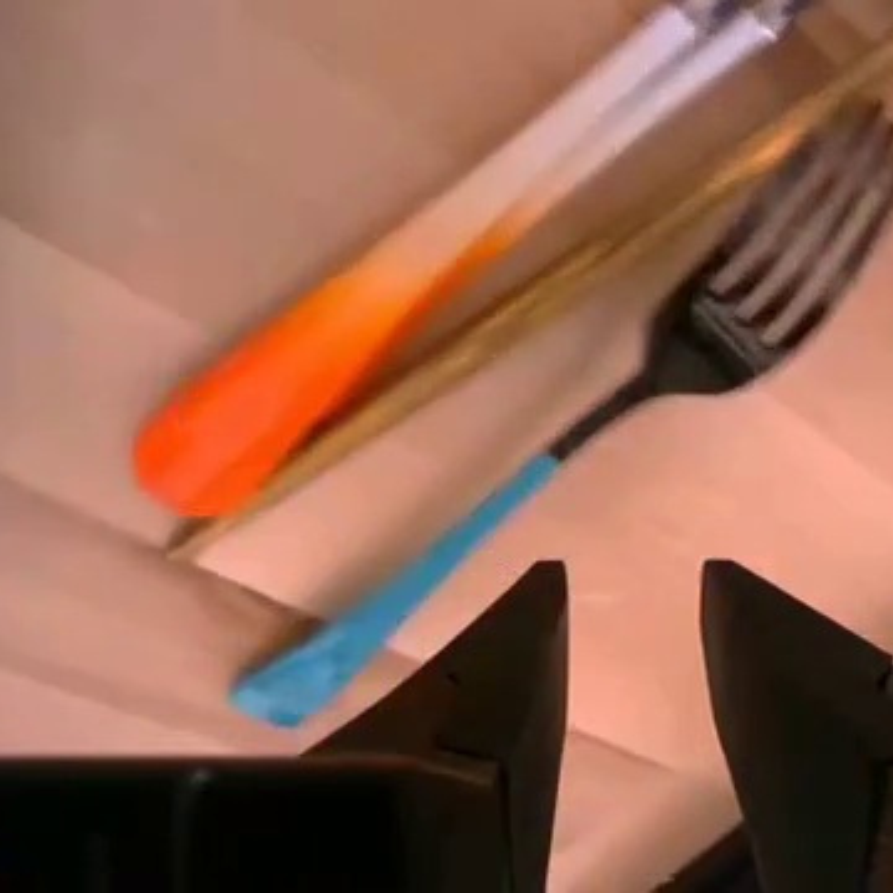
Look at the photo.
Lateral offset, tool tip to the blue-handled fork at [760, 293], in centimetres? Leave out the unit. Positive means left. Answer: -2.1
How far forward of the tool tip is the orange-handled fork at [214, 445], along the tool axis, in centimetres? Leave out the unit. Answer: 3.0
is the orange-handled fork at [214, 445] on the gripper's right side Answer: No.
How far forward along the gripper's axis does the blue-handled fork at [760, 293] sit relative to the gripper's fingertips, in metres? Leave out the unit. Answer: 0.041
